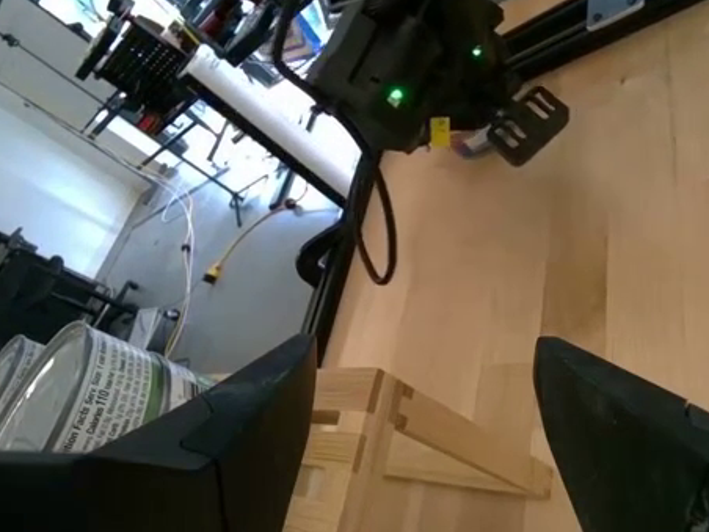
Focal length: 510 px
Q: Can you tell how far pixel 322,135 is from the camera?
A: Pixel 322,135 lies at roughly 2.148 meters from the camera.
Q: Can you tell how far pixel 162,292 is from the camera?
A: Pixel 162,292 lies at roughly 3.589 meters from the camera.
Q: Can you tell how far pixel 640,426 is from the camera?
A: Pixel 640,426 lies at roughly 0.067 meters from the camera.
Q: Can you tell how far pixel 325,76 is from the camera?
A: Pixel 325,76 lies at roughly 0.289 meters from the camera.
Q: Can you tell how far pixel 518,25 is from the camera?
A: Pixel 518,25 lies at roughly 0.551 meters from the camera.
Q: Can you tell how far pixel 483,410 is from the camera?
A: Pixel 483,410 lies at roughly 0.362 meters from the camera.
